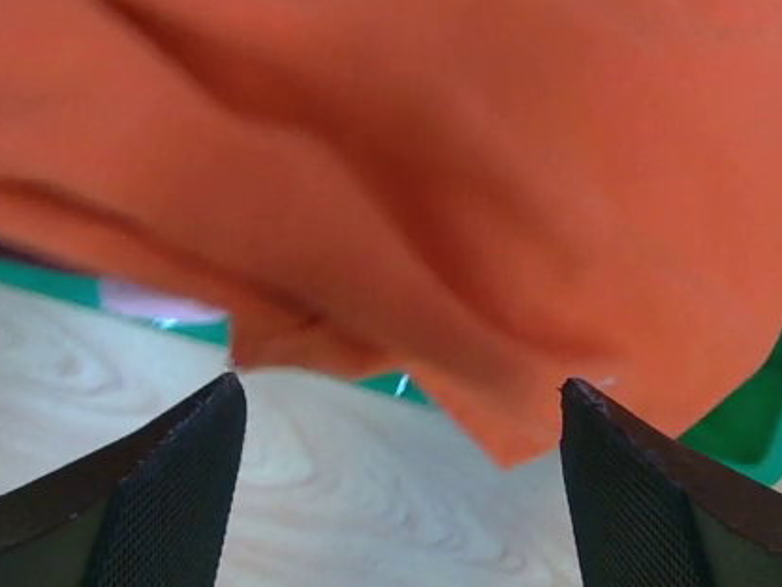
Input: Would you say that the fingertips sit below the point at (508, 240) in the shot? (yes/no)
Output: Yes.
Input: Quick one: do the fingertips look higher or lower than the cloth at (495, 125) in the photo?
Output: In the photo, the fingertips appear lower than the cloth at (495, 125).
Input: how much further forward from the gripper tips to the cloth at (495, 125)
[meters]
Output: The cloth at (495, 125) is 0.061 m ahead.
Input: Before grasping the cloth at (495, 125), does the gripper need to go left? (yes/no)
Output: No
